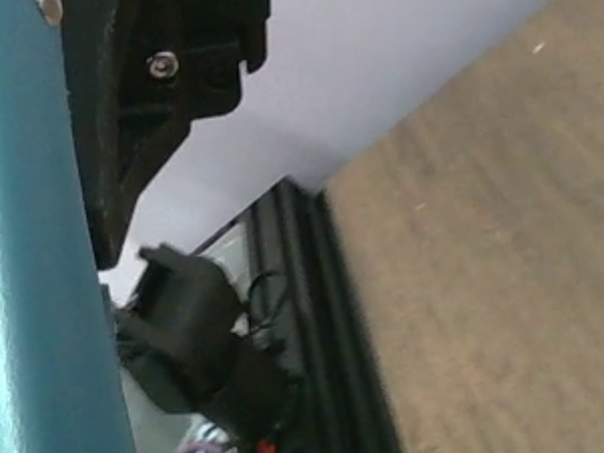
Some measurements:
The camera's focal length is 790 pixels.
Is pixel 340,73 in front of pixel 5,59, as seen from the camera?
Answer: No.
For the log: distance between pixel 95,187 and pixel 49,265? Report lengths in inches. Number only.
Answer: 0.9
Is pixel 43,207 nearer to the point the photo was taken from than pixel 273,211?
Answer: Yes.
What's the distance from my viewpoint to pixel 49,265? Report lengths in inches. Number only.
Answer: 3.6
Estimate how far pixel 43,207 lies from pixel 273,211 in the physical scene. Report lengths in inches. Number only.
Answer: 26.5
